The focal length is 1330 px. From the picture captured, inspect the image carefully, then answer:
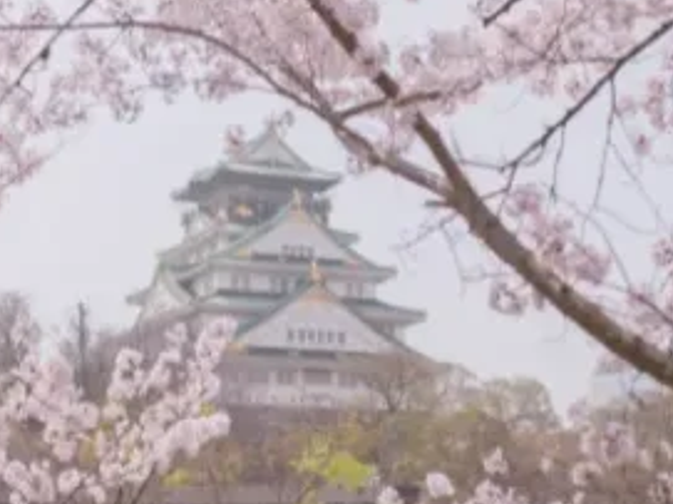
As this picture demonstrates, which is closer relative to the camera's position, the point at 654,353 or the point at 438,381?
the point at 654,353

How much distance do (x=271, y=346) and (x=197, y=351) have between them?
39.1m

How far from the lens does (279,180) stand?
59.1m

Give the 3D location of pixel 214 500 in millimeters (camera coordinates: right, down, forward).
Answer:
(-1400, 2826, 15281)

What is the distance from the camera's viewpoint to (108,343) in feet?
113

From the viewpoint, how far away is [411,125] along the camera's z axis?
3497 mm

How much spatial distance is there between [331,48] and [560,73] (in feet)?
2.78

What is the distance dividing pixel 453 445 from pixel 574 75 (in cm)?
2022

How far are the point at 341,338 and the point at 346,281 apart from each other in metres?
4.62

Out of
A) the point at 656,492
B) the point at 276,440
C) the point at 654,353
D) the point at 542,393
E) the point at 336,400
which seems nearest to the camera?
the point at 654,353

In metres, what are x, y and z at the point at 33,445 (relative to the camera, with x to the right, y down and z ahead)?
(-3.72, 2.37, 16.23)

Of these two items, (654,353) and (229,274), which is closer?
(654,353)

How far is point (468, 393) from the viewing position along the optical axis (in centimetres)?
3512

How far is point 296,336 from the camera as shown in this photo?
50.9 m

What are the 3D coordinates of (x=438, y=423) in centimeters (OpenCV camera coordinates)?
(191, 324, 2566)

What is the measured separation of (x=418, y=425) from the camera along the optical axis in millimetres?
25858

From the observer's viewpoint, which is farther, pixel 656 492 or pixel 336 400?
pixel 336 400

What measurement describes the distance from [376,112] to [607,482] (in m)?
10.7

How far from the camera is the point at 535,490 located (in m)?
20.0

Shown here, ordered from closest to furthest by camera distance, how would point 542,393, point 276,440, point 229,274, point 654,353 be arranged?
point 654,353 → point 276,440 → point 542,393 → point 229,274

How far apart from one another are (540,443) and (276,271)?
1223 inches

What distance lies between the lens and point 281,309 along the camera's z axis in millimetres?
50768

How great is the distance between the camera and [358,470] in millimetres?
20614
